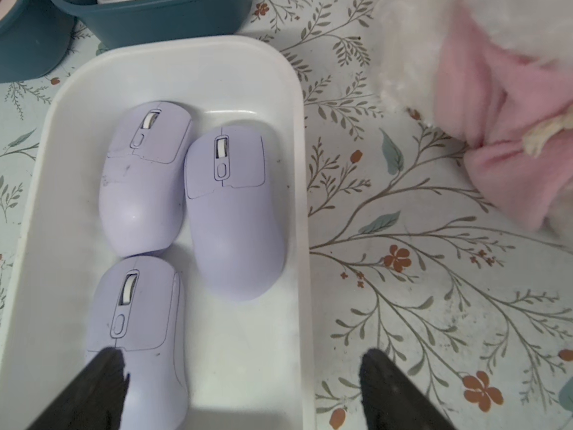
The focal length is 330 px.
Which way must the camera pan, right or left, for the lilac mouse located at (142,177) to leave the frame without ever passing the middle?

right

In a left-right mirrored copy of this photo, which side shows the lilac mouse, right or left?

right

